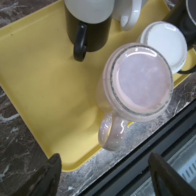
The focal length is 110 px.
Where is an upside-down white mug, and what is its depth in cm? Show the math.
Position in the image: (165, 42)
Opposite edges: (147, 26), (185, 60)
Span in the image = sqrt((185 - 147)^2 + (60 - 26)^2) = 51 px
Physical span ≈ 7.8 cm
Depth = focal length * physical span / span in the image = 110 * 7.8 / 51 = 16.8 cm
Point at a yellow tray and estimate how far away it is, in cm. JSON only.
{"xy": [26, 67], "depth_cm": 20.6}
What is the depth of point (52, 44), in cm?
21.8
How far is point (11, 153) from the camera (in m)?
0.193
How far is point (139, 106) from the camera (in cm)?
11.4
